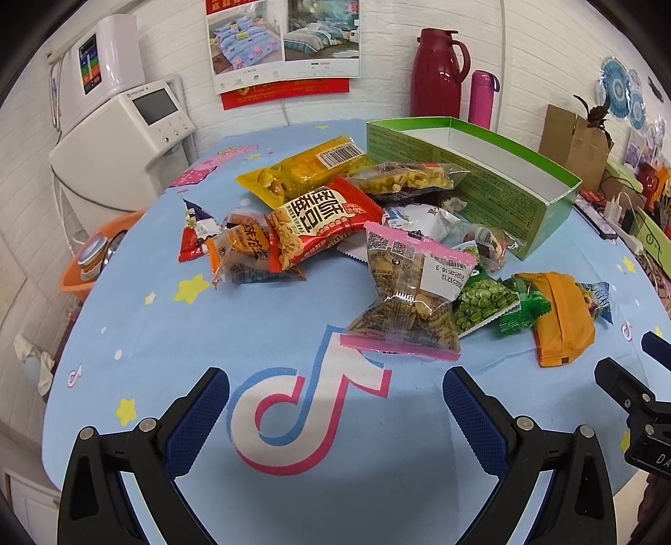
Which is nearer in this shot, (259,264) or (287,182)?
(259,264)

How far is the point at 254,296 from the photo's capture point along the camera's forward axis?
0.21 meters

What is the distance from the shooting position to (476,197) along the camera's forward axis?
0.23 meters

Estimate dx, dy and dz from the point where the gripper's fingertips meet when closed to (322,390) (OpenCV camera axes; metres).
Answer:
(-0.009, 0.025, 0.023)

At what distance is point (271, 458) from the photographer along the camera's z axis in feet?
0.41

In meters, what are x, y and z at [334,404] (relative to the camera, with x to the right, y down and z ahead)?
(-0.001, 0.067, 0.147)

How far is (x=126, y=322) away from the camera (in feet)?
0.65

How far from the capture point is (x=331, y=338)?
0.18 metres

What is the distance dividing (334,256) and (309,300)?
53 mm

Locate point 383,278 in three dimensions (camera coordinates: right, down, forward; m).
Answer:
(0.026, -0.009, 0.144)

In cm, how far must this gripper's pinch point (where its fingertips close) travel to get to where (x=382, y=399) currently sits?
4.3

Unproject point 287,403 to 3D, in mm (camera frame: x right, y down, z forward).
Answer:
(-31, 67, 149)

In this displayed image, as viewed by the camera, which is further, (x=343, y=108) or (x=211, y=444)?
(x=343, y=108)

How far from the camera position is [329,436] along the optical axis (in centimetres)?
13.4

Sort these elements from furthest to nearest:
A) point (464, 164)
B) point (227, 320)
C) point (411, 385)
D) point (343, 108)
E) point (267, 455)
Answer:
point (343, 108), point (464, 164), point (227, 320), point (411, 385), point (267, 455)

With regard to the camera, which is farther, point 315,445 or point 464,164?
point 464,164

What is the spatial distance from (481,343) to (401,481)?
0.356 feet

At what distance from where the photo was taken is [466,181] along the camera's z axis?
0.23m

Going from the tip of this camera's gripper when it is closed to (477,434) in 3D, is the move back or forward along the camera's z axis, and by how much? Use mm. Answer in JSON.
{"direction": "back", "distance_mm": 58}

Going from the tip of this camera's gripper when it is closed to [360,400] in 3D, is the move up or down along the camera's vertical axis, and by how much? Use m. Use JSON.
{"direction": "down", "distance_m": 0.030}

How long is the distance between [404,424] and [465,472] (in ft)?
0.17

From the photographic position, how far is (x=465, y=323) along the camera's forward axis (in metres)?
0.16

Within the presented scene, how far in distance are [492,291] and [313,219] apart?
5.82 inches

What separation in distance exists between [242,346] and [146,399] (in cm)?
9.5

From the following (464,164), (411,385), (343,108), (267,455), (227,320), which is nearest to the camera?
(267,455)

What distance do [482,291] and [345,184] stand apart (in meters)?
0.16

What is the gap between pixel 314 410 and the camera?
0.14m
